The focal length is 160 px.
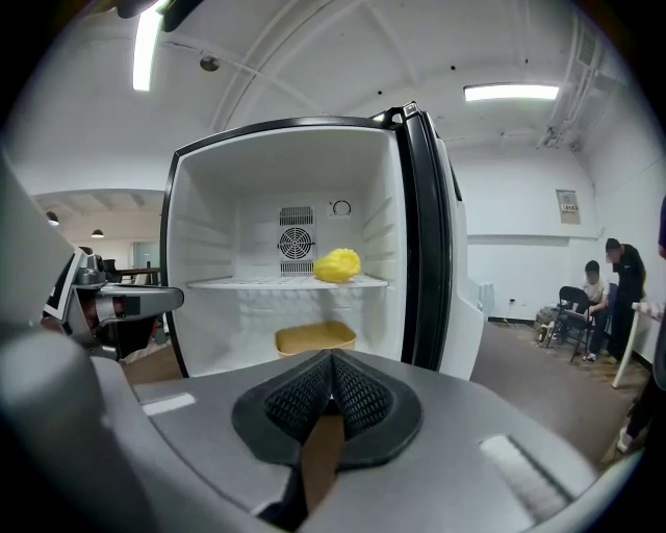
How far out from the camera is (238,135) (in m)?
0.191

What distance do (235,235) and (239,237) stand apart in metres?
0.013

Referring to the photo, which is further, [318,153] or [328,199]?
[328,199]

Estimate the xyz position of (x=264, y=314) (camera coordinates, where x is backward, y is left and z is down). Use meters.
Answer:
(-0.417, 0.194, 0.139)

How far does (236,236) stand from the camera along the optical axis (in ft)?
1.314

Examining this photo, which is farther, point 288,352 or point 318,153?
point 288,352

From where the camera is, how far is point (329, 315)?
16.52 inches

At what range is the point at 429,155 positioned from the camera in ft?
0.526

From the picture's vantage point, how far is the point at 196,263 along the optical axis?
0.260 meters

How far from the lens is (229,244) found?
37.6 cm

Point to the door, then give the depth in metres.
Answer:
(458,292), 0.168 metres

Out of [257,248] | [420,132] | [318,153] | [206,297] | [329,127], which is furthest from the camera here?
[257,248]

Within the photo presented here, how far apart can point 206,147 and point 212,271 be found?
257 millimetres

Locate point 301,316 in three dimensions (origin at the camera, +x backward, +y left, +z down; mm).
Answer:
(-419, 87, 141)

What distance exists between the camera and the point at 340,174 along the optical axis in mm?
322

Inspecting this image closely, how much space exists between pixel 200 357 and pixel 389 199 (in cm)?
46.1

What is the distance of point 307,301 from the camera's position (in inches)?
16.50

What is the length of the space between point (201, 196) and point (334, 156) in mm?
289
